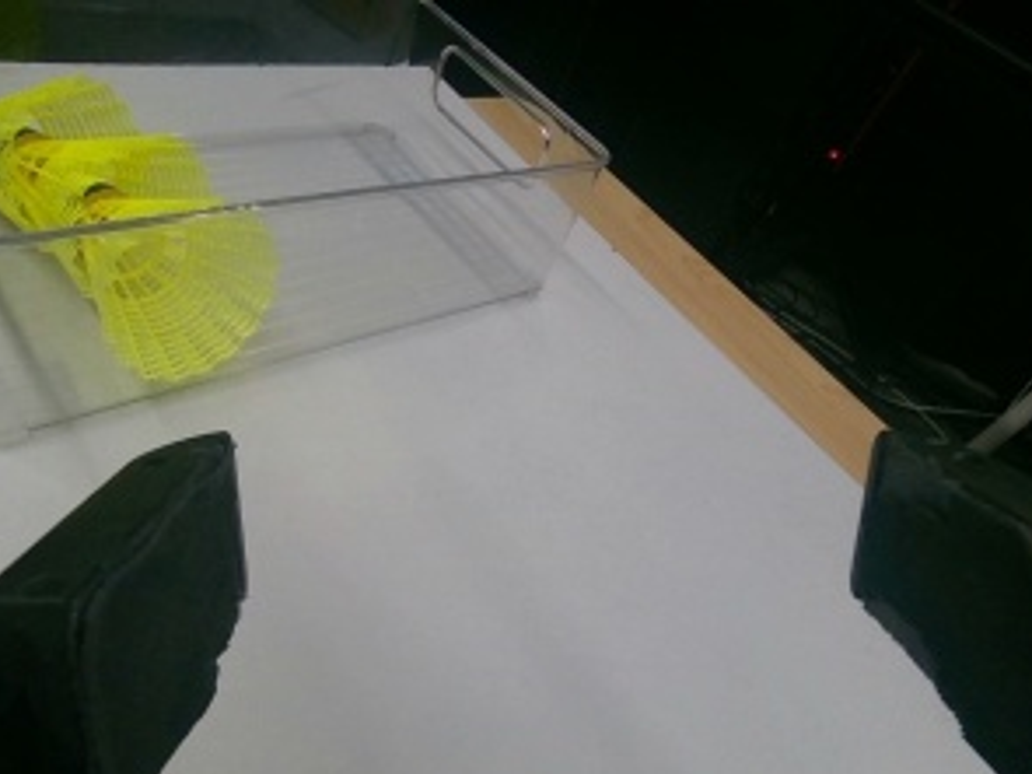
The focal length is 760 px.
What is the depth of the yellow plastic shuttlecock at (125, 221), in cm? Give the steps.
True span ≈ 11.8 cm
Edge pixels: (7, 99), (240, 341)
Span in the image = √((240 - 7)² + (341 - 99)²) = 336 px
Distance from the camera = focal length × true span / span in the image = 760 × 11.8 / 336 = 26.7 cm
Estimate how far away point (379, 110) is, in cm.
44.1
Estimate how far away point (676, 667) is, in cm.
26.2
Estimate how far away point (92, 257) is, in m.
0.204
